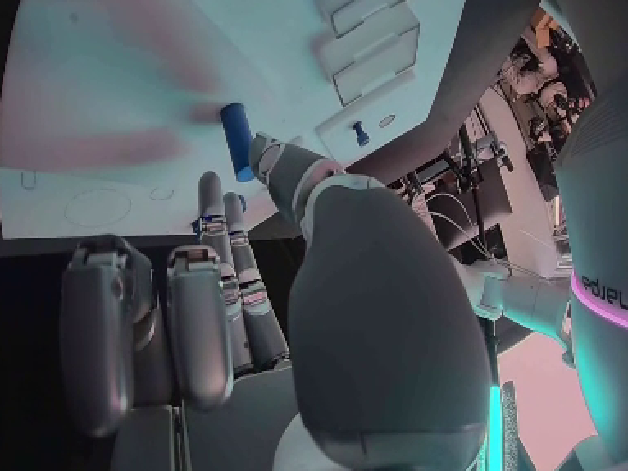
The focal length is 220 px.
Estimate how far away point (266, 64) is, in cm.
12.3
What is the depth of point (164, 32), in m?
0.076
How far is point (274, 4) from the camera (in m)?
0.089
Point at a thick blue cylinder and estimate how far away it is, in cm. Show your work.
Location: (233, 117)
Endpoints: (230, 104), (249, 178)
Apparent size = √((249 − 230)² + (178 − 104)²) = 76 px
Physical size ≈ 4.5 cm
Depth = focal length × physical size ÷ apparent size = 220 × 4.5 ÷ 76 = 13.0 cm
